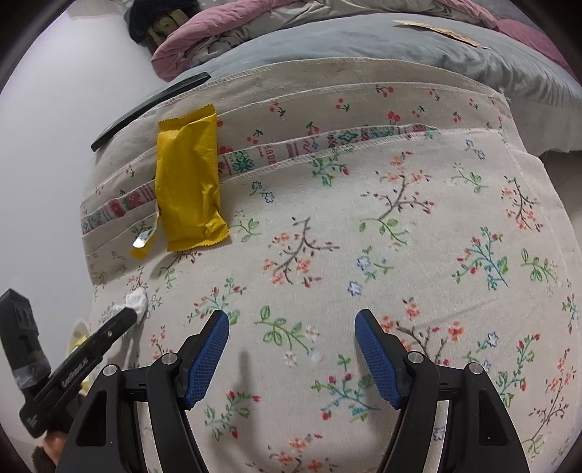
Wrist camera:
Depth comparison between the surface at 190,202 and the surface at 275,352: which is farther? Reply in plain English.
The surface at 190,202 lies farther out.

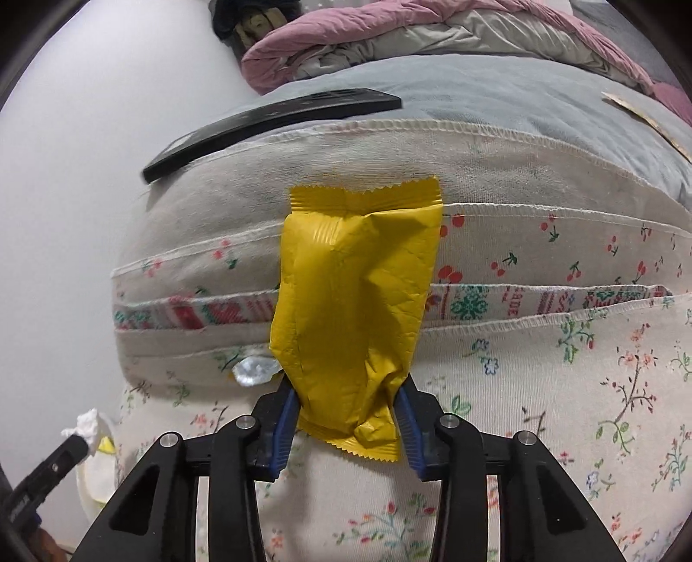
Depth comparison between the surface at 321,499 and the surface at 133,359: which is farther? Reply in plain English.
The surface at 133,359 lies farther out.

